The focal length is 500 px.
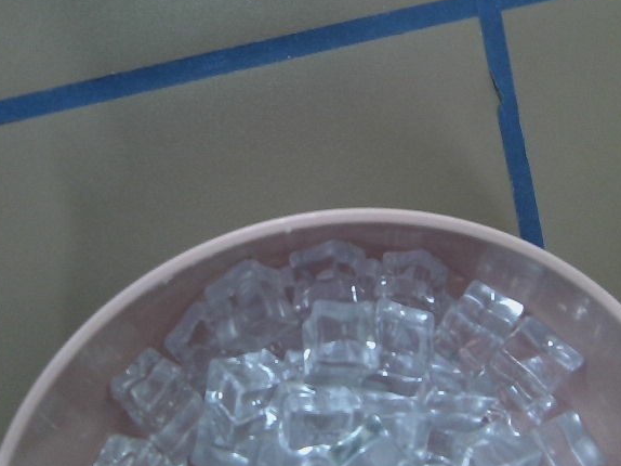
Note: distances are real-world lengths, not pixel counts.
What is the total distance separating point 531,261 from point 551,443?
0.276 feet

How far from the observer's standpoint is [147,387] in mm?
174

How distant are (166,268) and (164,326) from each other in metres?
0.060

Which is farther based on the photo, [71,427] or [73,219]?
[73,219]

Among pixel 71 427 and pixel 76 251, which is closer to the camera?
pixel 71 427

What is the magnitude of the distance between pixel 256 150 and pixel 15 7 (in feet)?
0.378

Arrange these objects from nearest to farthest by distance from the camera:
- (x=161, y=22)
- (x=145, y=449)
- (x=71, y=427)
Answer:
(x=71, y=427) < (x=145, y=449) < (x=161, y=22)

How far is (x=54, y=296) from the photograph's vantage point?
219 mm

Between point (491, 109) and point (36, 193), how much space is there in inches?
7.90

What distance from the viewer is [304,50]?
0.213 meters

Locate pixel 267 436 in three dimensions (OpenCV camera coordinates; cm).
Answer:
(-1.4, 6.8, 17.0)

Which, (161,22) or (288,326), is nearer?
(288,326)

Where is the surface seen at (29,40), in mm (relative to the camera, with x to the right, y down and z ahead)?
(-117, -80, 208)

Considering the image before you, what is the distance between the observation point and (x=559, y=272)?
12.8 centimetres

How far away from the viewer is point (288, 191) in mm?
219

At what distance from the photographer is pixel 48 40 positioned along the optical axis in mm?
208

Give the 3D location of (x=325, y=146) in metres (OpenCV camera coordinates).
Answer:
(0.006, -0.038, 0.218)

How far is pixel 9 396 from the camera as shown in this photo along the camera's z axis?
22.3 cm

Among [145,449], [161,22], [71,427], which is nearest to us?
[71,427]

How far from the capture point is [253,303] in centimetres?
17.4

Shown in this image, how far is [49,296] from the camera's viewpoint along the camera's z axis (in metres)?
0.219

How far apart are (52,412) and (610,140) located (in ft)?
0.787

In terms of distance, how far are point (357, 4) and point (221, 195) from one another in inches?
3.95
